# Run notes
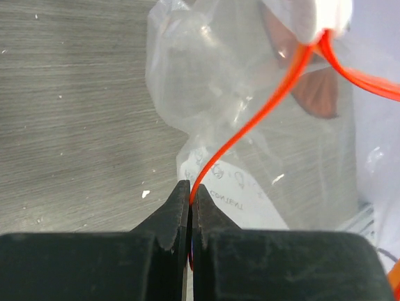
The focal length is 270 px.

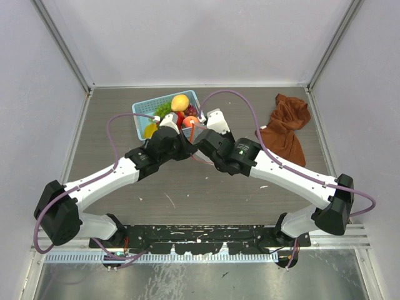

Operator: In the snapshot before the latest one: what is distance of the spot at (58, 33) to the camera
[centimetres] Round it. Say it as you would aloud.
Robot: twenty-five centimetres
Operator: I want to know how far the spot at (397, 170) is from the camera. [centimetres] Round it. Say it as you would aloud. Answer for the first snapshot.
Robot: sixty-one centimetres
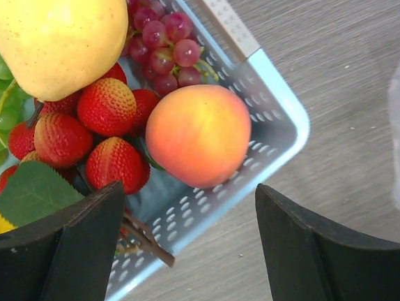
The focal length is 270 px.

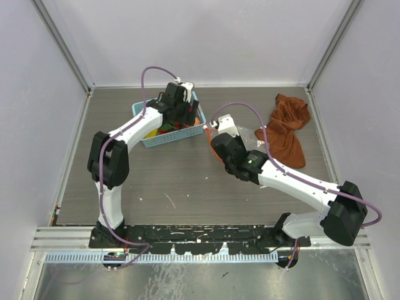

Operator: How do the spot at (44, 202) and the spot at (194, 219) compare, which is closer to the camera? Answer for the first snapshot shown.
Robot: the spot at (194, 219)
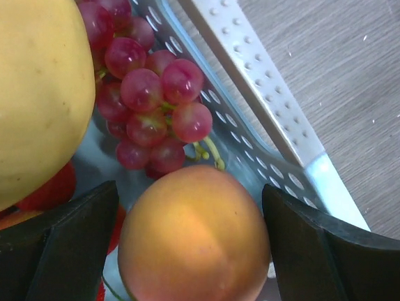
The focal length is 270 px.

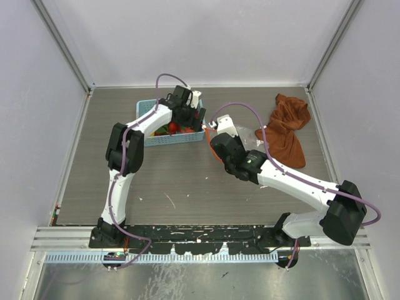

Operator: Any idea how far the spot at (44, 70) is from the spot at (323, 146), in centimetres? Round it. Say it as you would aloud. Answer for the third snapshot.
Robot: twenty-four centimetres
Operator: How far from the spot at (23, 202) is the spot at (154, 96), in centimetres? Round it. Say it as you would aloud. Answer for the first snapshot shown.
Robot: seventeen centimetres
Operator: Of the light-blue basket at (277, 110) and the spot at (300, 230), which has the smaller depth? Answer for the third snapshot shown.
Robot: the spot at (300, 230)
